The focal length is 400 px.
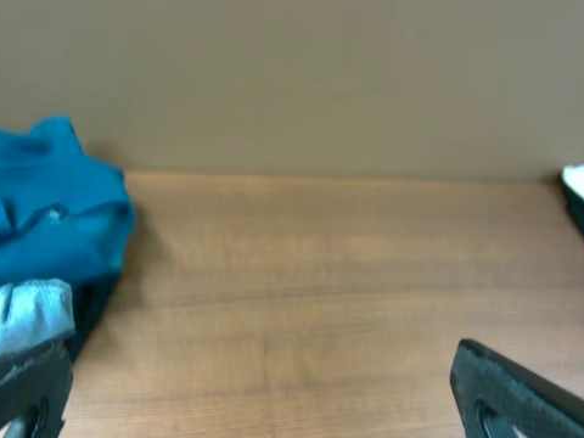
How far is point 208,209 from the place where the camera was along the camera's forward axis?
19.76 inches

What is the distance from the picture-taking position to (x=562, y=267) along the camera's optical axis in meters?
0.54

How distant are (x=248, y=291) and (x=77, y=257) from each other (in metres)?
0.17

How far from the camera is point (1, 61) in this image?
413 millimetres

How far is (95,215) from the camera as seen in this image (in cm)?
34.4

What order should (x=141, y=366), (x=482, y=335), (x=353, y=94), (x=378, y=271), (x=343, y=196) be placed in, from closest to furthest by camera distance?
(x=141, y=366)
(x=482, y=335)
(x=378, y=271)
(x=353, y=94)
(x=343, y=196)

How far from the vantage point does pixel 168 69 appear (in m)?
0.46

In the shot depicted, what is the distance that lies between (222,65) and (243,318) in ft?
0.97

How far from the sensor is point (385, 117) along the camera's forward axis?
0.56 metres

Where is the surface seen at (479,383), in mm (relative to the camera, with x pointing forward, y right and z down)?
(86, 40, 35)

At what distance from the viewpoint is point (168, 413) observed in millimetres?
300

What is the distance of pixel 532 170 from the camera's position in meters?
0.70

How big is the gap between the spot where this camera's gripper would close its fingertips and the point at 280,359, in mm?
277

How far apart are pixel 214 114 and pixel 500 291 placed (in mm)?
411

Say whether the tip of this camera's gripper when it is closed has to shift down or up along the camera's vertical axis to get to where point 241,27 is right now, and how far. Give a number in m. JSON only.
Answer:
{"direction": "up", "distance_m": 0.250}

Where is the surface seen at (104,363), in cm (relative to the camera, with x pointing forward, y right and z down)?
(32.1, -15.9, 12.2)

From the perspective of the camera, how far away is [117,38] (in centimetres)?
42.1

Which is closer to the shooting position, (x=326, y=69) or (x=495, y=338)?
(x=495, y=338)

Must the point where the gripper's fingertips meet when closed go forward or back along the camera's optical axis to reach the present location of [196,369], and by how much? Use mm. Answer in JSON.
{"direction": "forward", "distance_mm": 238}

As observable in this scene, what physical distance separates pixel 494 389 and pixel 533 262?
53.0cm

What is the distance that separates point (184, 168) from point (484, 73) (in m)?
0.43

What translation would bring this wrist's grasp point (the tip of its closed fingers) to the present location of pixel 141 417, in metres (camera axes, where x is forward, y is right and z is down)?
(0.199, -0.108, 0.119)

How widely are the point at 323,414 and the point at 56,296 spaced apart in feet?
0.75

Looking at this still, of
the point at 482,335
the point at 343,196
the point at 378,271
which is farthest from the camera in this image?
the point at 343,196

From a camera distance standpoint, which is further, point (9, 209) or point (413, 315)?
point (413, 315)

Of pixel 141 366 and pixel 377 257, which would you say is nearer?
pixel 141 366

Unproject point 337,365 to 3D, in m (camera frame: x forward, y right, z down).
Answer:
(0.361, 0.041, 0.133)
